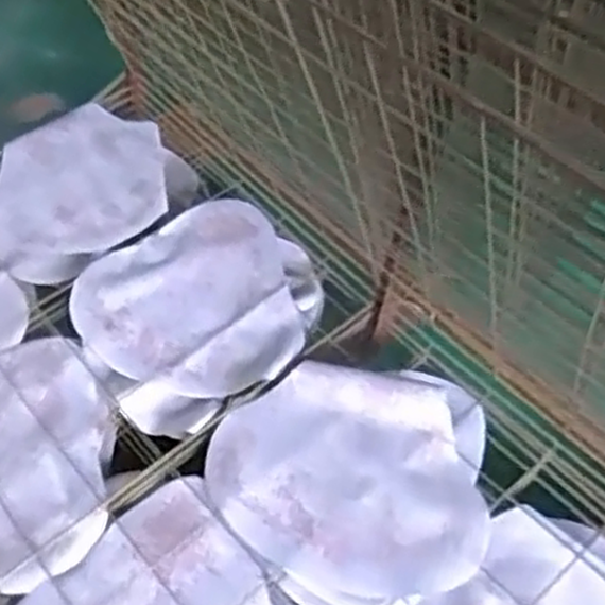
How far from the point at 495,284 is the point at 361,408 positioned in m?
0.373

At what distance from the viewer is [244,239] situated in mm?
1289

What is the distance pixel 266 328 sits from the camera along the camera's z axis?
4.016 feet

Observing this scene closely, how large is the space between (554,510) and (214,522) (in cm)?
46.7

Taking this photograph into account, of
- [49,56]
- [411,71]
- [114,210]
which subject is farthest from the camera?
[49,56]

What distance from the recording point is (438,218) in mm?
823

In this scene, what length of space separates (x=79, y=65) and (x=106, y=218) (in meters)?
0.734

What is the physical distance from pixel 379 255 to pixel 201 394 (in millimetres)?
301

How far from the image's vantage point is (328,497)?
1085 mm

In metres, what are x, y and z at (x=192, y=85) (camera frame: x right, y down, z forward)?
(-0.160, -0.318, 1.196)

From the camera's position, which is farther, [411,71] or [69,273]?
[69,273]

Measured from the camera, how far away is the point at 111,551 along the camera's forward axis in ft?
3.399

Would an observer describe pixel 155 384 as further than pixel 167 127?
No

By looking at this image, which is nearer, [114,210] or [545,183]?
[545,183]

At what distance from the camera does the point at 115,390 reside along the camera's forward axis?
115.9cm

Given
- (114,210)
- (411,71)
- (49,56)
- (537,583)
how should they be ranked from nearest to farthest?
(411,71), (537,583), (114,210), (49,56)

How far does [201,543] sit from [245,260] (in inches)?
16.65

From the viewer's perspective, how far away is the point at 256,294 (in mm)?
1253

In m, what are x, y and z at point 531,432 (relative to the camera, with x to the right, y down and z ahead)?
(0.296, 0.167, 1.194)

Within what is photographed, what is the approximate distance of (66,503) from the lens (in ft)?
3.432

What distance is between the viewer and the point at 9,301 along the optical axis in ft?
3.971

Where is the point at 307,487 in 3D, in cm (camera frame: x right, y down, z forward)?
(0.2, 22.7, 108.5)

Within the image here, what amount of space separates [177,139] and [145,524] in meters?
0.681
